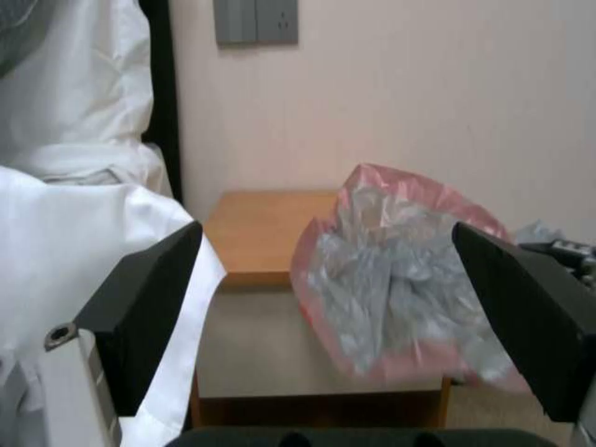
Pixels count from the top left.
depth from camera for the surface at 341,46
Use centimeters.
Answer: around 63.6 centimetres
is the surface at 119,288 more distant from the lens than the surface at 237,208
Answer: no
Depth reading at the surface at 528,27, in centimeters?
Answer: around 64.3 centimetres
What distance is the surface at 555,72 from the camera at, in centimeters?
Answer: around 66.6 centimetres
